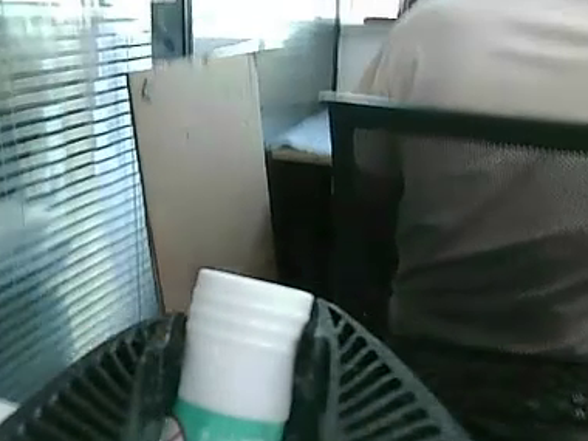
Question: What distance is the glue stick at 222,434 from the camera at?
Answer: Seen from the camera, the glue stick at 222,434 lies at a depth of 0.122 m.

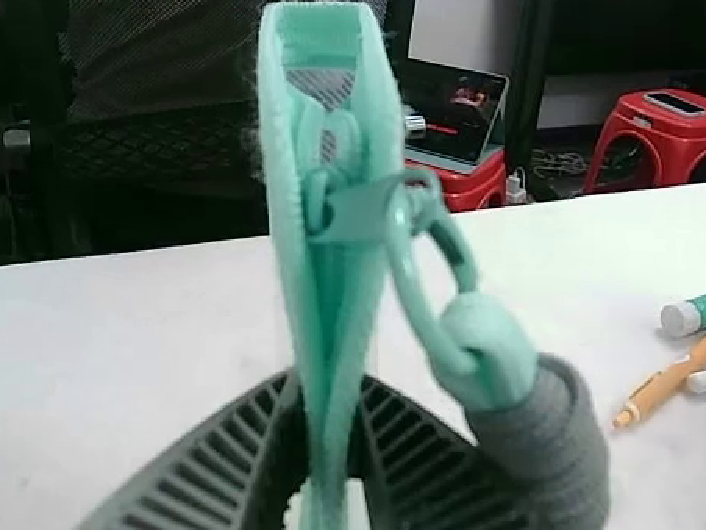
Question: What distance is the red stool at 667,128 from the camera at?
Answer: Seen from the camera, the red stool at 667,128 lies at a depth of 2.272 m.

